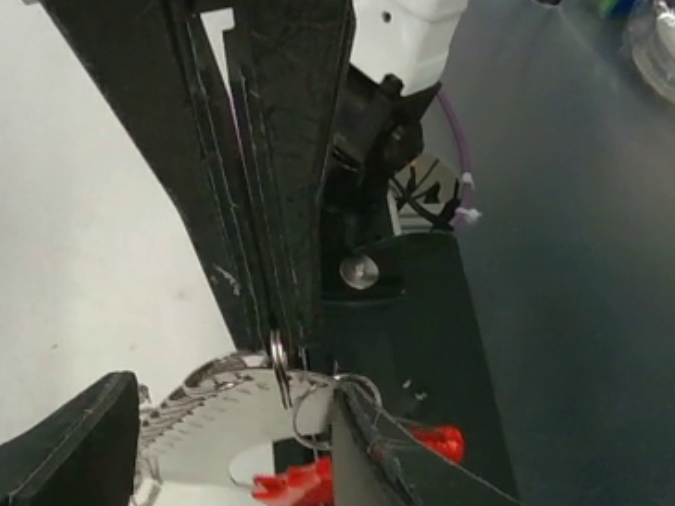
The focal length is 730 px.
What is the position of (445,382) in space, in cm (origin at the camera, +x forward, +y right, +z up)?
(53.6, 7.8, -9.5)

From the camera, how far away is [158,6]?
10.7 cm

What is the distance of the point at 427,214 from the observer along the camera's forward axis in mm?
613

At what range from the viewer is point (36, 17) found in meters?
0.646

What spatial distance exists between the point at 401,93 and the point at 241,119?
0.361m

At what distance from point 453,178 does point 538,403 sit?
20.2 centimetres

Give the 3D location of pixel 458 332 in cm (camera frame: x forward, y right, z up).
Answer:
(56.1, 9.0, -6.1)

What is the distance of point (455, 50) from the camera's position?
73.3 centimetres

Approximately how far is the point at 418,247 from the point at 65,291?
0.902 feet

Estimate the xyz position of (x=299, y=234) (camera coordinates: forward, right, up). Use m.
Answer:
(0.133, -0.007, 0.003)

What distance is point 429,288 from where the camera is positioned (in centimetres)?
57.7

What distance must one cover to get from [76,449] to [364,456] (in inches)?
1.58

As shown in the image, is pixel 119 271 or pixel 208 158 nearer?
pixel 208 158

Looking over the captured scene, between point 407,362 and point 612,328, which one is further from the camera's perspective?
point 612,328

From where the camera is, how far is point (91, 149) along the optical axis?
58.1 centimetres

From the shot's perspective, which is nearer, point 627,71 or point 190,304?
point 190,304

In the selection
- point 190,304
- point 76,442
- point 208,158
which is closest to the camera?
point 76,442

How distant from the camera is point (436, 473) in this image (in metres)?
0.095

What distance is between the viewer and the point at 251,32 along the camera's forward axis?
110 millimetres

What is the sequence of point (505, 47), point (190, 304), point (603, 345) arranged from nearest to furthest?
1. point (190, 304)
2. point (603, 345)
3. point (505, 47)

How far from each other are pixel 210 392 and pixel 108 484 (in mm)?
56

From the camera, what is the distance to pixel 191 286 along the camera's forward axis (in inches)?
21.03

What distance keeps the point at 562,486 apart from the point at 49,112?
0.491 metres
